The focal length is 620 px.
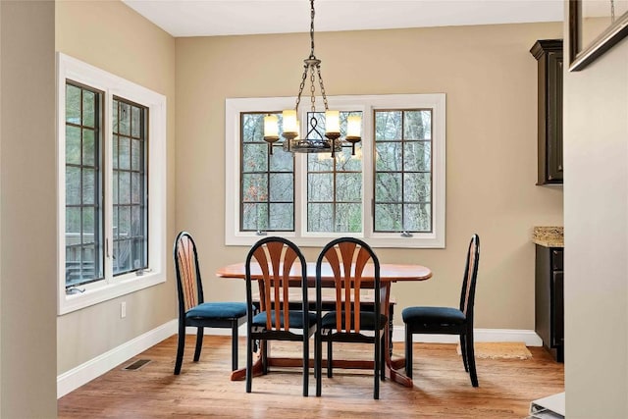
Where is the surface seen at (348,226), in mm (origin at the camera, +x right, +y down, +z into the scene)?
(312, 149, 5590)

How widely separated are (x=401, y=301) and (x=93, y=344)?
256cm

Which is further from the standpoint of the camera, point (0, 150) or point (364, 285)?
point (364, 285)

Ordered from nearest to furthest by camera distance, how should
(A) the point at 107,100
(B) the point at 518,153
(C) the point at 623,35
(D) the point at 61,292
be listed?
(C) the point at 623,35 < (D) the point at 61,292 < (A) the point at 107,100 < (B) the point at 518,153

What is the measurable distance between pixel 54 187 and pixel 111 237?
3157mm

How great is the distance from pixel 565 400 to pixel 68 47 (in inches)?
142

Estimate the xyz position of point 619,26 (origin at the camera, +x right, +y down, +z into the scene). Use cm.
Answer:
(51, -30, 103)

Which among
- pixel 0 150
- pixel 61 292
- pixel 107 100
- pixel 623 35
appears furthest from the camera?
pixel 107 100

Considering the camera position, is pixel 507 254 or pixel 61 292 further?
pixel 507 254

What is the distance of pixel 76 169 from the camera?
13.6 ft

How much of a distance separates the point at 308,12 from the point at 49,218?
3.93 m

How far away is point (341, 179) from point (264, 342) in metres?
1.86

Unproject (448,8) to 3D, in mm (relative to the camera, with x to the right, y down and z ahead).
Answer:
(1055, -1573, 4879)

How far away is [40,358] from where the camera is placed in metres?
1.40

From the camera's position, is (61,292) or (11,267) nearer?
(11,267)

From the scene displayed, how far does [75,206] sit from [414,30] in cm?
315

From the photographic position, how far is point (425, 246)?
5391mm

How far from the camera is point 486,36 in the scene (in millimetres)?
5301

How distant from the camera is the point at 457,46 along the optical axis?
5348mm

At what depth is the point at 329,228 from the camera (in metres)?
5.62

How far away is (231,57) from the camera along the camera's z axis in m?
5.66

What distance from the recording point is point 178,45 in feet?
18.8

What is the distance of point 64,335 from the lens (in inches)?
154
